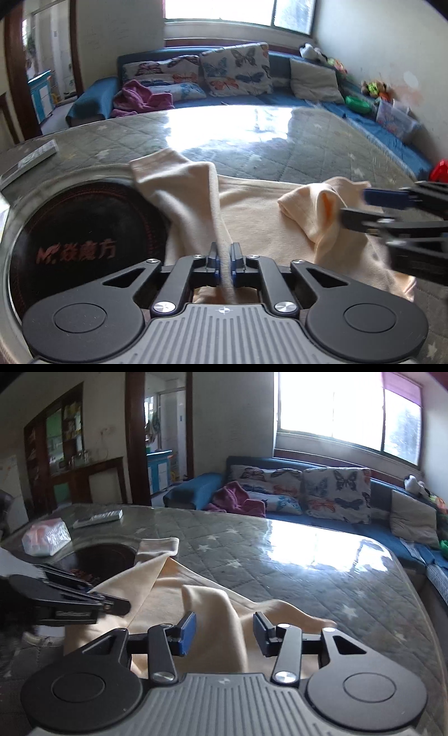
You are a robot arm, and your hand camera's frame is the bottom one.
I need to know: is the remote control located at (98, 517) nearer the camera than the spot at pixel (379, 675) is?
no

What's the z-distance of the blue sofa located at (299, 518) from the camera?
approx. 1.39 metres

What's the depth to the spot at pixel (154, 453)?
approx. 2.57 metres

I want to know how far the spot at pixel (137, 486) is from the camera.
approx. 2.26 metres

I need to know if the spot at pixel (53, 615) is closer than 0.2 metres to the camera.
yes

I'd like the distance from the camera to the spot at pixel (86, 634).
approx. 0.15 metres

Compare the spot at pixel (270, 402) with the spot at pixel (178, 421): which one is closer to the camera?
the spot at pixel (270, 402)

